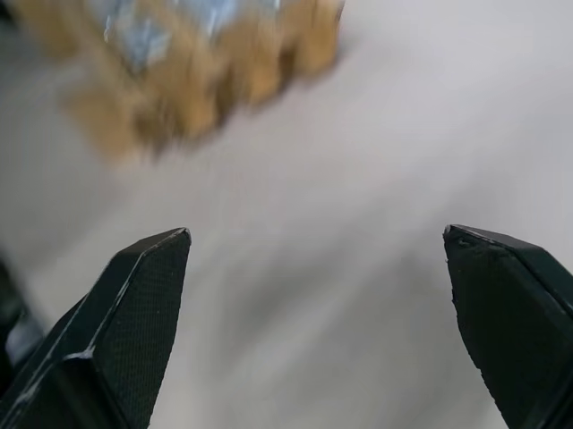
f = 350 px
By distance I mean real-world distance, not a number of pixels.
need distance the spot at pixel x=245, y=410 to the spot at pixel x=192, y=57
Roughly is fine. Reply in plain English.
The distance separating the spot at pixel x=245, y=410 and the spot at pixel x=192, y=57 is roughly 18 centimetres.
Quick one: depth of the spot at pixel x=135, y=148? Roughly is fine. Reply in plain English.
Seen from the camera, the spot at pixel x=135, y=148 lies at a depth of 21 centimetres.
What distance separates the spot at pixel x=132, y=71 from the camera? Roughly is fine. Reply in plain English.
The camera sees the spot at pixel x=132, y=71 at a depth of 21 centimetres.
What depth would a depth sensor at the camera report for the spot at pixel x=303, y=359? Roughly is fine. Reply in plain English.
The range from the camera to the spot at pixel x=303, y=359 is 13 centimetres.
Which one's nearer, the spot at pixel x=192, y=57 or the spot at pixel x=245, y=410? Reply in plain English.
Looking at the spot at pixel x=192, y=57 and the spot at pixel x=245, y=410, the camera sits closer to the spot at pixel x=245, y=410.
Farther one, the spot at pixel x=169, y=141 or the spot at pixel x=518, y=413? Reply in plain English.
Comparing the spot at pixel x=518, y=413 and the spot at pixel x=169, y=141, the more distant object is the spot at pixel x=169, y=141.
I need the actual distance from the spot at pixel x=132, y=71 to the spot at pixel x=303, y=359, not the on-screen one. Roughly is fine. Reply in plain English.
Going straight from the spot at pixel x=132, y=71 to the spot at pixel x=303, y=359 covers 19 centimetres.
